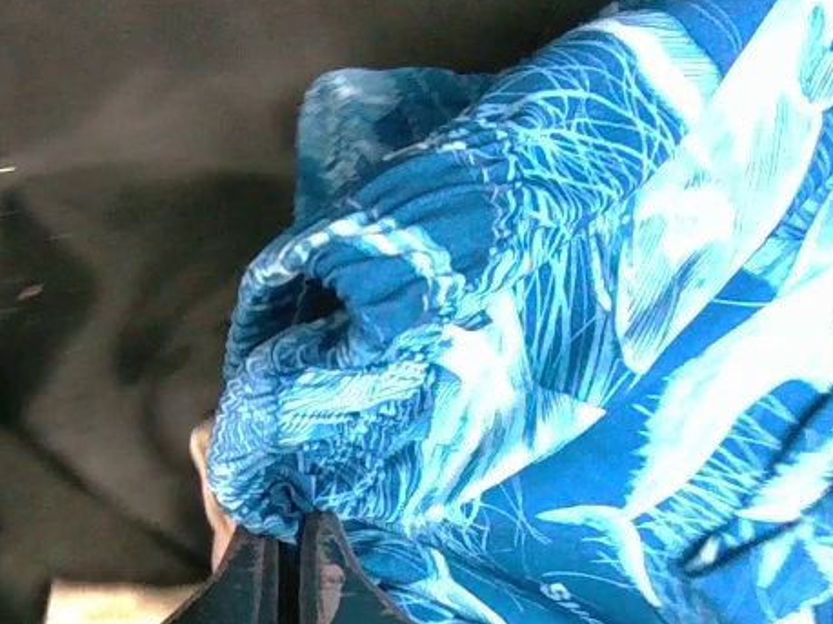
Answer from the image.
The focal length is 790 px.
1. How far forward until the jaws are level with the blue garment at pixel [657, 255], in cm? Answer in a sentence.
The forward distance from the fingertips along the tool axis to the blue garment at pixel [657, 255] is 2.8 cm.
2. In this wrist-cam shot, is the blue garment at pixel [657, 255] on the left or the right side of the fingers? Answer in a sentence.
In this image, the blue garment at pixel [657, 255] sits on the gripper's right.
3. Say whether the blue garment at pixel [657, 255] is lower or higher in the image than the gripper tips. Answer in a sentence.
In the image, the blue garment at pixel [657, 255] appears higher than the gripper tips.
